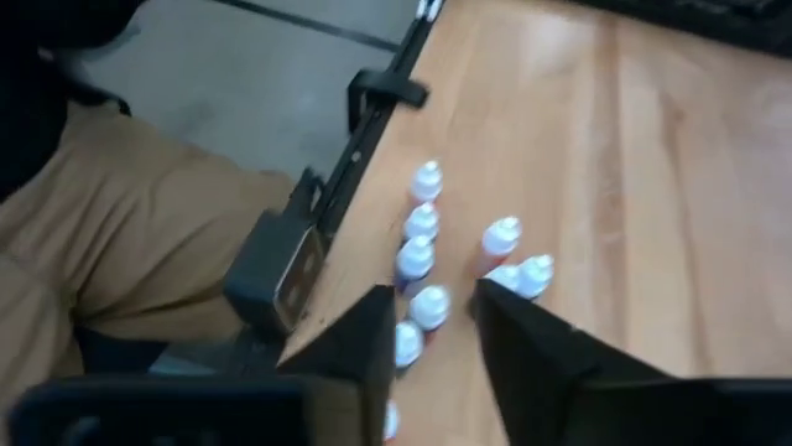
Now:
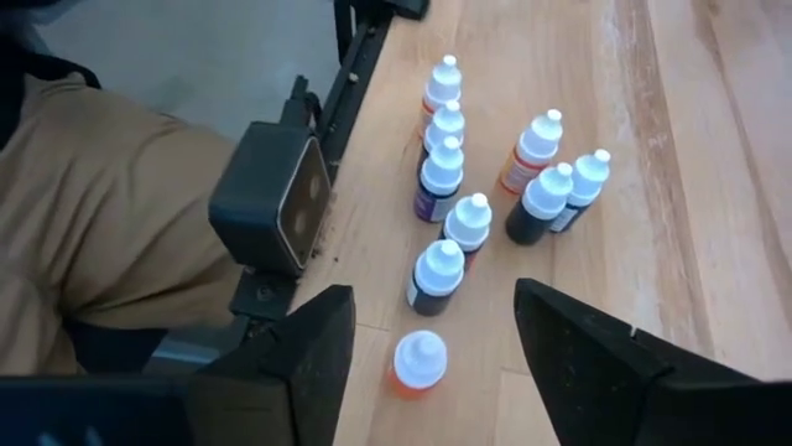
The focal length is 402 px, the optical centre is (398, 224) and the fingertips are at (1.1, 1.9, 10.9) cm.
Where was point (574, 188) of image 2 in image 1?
[520, 286]
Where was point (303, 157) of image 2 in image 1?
[301, 246]
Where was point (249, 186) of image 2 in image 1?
[256, 269]
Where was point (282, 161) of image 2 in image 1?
[284, 250]
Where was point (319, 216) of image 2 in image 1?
[311, 284]
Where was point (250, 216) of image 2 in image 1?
[254, 293]
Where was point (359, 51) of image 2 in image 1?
[364, 132]
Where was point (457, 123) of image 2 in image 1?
[429, 221]
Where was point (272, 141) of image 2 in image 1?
[277, 233]
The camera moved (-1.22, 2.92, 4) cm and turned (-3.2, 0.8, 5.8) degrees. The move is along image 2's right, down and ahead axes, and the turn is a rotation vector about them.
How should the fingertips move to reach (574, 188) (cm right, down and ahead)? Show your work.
In image 1: (520, 286)
Lens distortion: small
Corrected for the turn = (520, 286) rotated by (3.2, -0.8, -5.8) degrees = (518, 251)
Shift in y = 251 − 188 = 63 px
Pixels from centre = 251 − 224 = 27 px
Depth = (focal length × move down − pixels from centre × move ahead) / shift = (402 × 2.92 − 27 × 4) / 63 = (1173.84 − 108) / 63 = 1065.84 / 63 = 16.9 cm
Right of the camera = (x − centre x) × depth / focal length = (574 − 398) × 16.9 / 402 = 7.4 cm
Down from the camera = (y − centre y) × depth / focal length = (188 − 224) × 16.9 / 402 = -1.5 cm
From the fingertips = (right, down, depth) − fingertips = (7.4, -1.5, 16.9) − (1.1, 1.9, 10.9) = (6.3, -3.4, 6.0) cm
Would the fingertips close on that exact spot? no
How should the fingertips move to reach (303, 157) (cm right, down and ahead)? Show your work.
In image 1: (301, 246)
Lens distortion: small
Corrected for the turn = (301, 246) rotated by (3.2, -0.8, -5.8) degrees = (297, 234)
Shift in y = 234 − 157 = 77 px
Pixels from centre = 234 − 224 = 10 px
Depth = (focal length × move down − pixels from centre × move ahead) / shift = (402 × 2.92 − 10 × 4) / 77 = (1173.84 − 40) / 77 = 1133.84 / 77 = 14.7 cm
Right of the camera = (x − centre x) × depth / focal length = (303 − 398) × 14.7 / 402 = -3.5 cm
Down from the camera = (y − centre y) × depth / focal length = (157 − 224) × 14.7 / 402 = -2.4 cm
From the fingertips = (right, down, depth) − fingertips = (-3.5, -2.4, 14.7) − (1.1, 1.9, 10.9) = (-4.6, -4.3, 3.8) cm
Would the fingertips close on that exact spot? no
